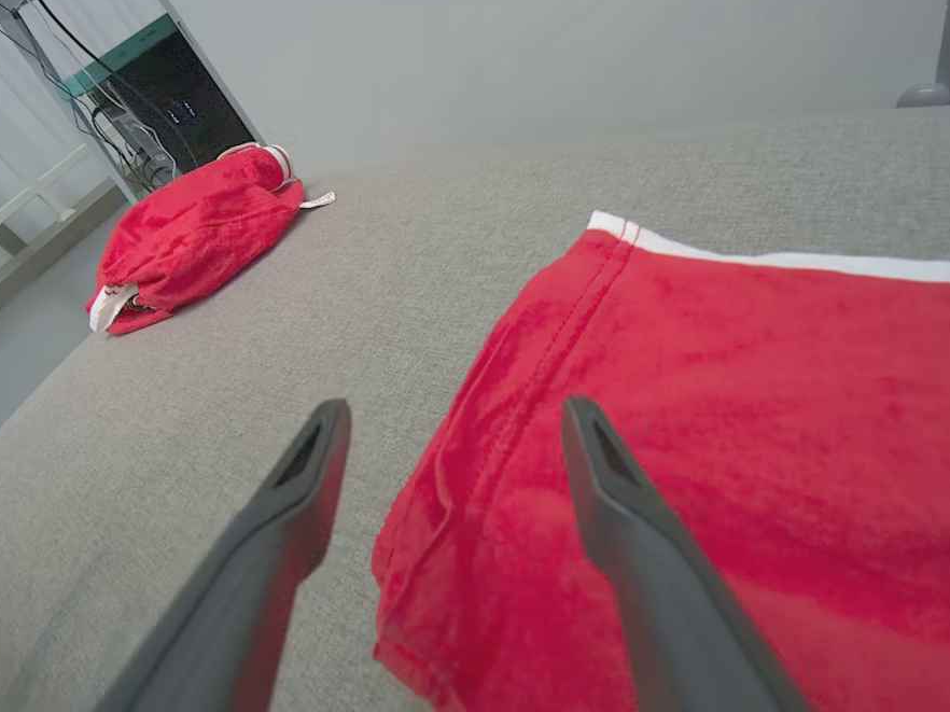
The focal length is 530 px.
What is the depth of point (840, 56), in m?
0.457
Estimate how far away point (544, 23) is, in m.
0.570
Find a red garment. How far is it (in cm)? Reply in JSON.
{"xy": [212, 220], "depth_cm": 39.2}
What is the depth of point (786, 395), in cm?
15.2
